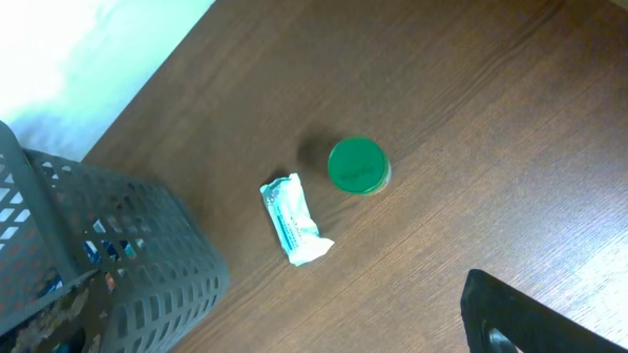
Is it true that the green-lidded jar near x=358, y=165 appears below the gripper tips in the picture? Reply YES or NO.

NO.

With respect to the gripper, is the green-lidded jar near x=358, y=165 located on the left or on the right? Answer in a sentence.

To grasp the green-lidded jar near x=358, y=165, the jaws have to slide right.

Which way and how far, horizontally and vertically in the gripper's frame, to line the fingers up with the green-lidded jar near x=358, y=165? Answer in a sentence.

To line the gripper up with the green-lidded jar near x=358, y=165 in its own frame, it should move 7.8 cm right and 9.3 cm down.

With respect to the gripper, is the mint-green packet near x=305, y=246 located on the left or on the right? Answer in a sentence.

To grasp the mint-green packet near x=305, y=246, the jaws have to slide right.

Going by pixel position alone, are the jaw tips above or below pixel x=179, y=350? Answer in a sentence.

In the 2D image, the jaw tips are above pixel x=179, y=350.

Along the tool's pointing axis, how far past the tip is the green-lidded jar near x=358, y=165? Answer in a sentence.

The remaining forward travel before the fingers are even with the green-lidded jar near x=358, y=165 is 28.2 cm.

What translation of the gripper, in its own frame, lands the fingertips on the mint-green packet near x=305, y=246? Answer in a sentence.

The fingertips will meet the mint-green packet near x=305, y=246 after a gripper-frame move of 1.9 cm right, 21.3 cm down and 28.9 cm forward.

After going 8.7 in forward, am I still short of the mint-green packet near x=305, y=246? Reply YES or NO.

YES.

